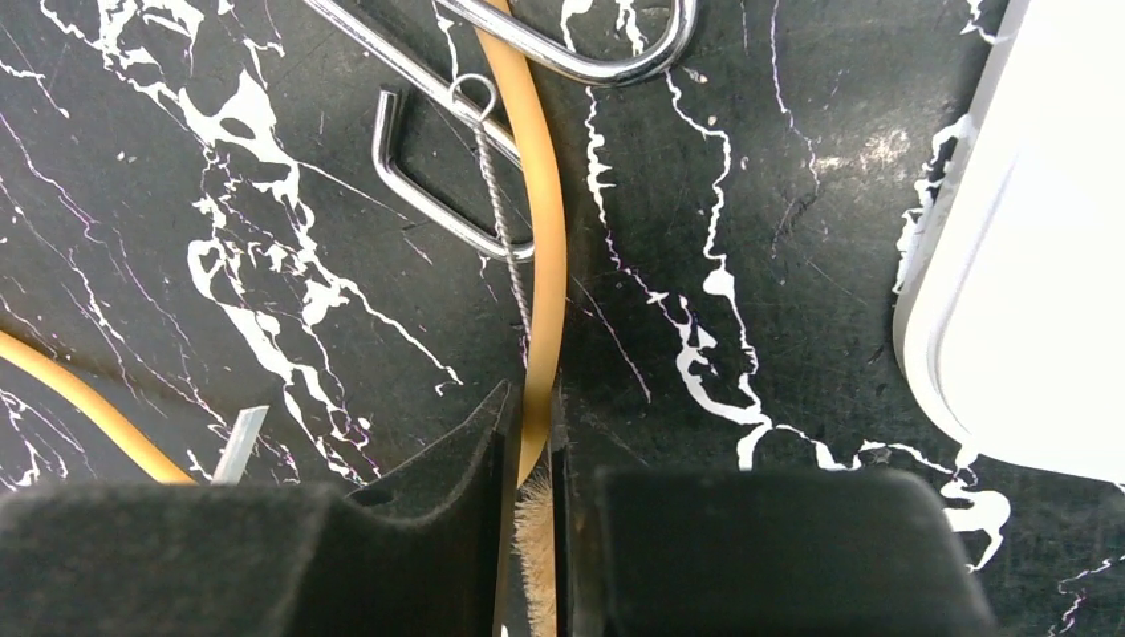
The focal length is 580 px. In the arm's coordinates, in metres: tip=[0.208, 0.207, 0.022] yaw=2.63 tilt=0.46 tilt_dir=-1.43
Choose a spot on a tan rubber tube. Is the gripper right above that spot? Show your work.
Tan rubber tube: pixel (506, 59)
Where the gripper would land: (546, 369)
Offset right in the image: about -0.005 m
Offset up in the image: about 0.079 m
Image right, in the arm's axes = (cos(yaw), sin(yaw)) = (cos(2.63), sin(2.63)) = (-0.872, 0.490)
Image up, in the arm's axes = (-sin(yaw), cos(yaw)) = (-0.490, -0.872)
Move = offset right * image right + offset up * image up = -0.005 * (-0.872, 0.490) + 0.079 * (-0.490, -0.872) = (-0.034, -0.071) m
Goal = tip + move = (0.208, 0.207) + (-0.034, -0.071) = (0.174, 0.136) m
Distance to move = sqrt((-0.034)^2 + (-0.071)^2) = 0.079 m
Lined up (within 0.02 m)? 0.079 >= 0.02, so no
